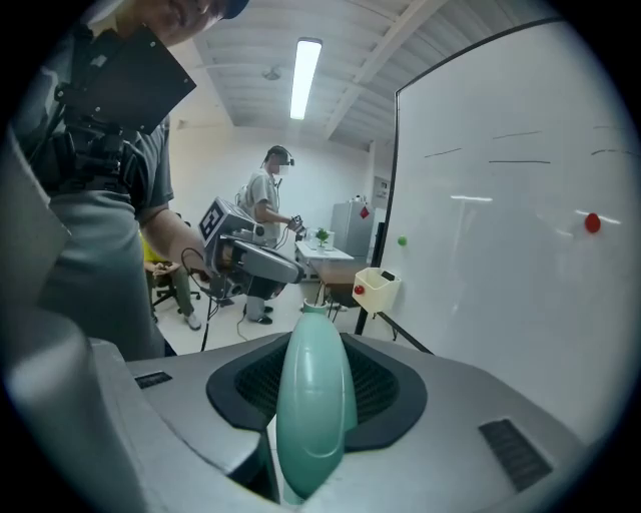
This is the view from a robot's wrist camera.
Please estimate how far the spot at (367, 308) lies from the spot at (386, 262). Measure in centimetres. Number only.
19.0
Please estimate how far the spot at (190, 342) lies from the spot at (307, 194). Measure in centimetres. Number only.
285.5
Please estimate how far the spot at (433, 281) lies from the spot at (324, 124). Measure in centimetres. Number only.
333.6
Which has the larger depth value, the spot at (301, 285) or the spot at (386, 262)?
spot at (301, 285)
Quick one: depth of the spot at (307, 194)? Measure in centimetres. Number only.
279.5
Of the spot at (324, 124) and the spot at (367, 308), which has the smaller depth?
spot at (367, 308)
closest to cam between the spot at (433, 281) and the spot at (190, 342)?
spot at (433, 281)
